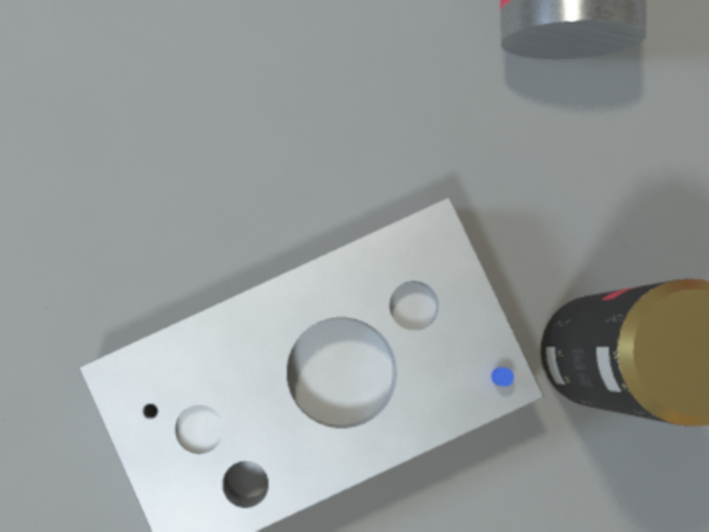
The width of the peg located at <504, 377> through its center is 0.8 centimeters.
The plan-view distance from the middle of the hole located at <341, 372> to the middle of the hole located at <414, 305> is 4.4 centimeters.
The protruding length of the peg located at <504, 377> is 1.0 centimeters.
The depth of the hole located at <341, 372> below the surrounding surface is 2.3 centimeters.
